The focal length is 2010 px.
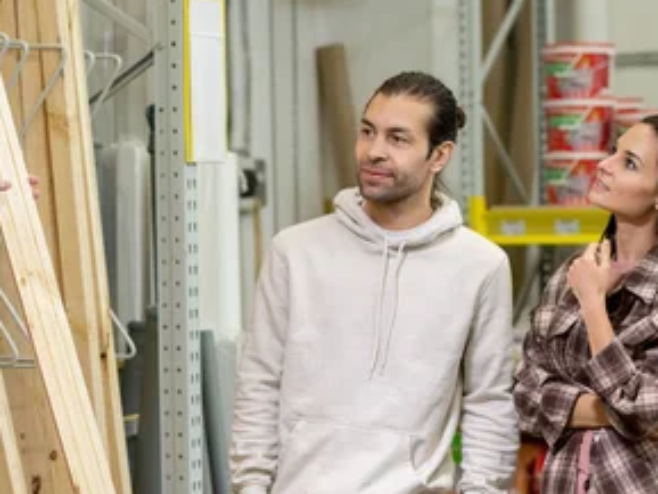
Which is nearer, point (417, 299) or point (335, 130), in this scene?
point (417, 299)

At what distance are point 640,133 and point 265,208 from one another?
3975mm

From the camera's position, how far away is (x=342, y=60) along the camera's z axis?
7697 mm

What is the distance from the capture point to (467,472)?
3.45m

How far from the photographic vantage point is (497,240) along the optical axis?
7.33 meters

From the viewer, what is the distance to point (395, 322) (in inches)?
134

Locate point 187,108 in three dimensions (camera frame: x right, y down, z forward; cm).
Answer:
(-26, -26, 374)

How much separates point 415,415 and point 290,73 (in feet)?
14.3

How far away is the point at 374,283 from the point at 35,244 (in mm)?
928

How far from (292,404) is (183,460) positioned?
0.41 meters

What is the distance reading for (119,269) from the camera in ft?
15.4

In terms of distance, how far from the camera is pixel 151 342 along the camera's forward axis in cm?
463

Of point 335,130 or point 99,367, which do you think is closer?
point 99,367

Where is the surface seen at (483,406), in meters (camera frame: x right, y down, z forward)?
(0.27, 0.28, 3.48)

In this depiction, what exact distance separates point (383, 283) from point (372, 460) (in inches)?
12.2

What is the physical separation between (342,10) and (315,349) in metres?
4.61

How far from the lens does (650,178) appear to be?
345cm

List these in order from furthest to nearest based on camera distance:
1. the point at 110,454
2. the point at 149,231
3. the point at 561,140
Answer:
the point at 561,140
the point at 149,231
the point at 110,454

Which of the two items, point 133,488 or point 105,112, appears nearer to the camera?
point 133,488

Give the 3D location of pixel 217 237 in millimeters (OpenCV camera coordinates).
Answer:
(-290, -23, 5235)

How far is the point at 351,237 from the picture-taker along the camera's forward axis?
348cm

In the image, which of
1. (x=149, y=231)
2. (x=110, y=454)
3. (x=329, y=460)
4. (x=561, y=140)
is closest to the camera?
(x=329, y=460)

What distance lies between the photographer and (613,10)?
8405 mm
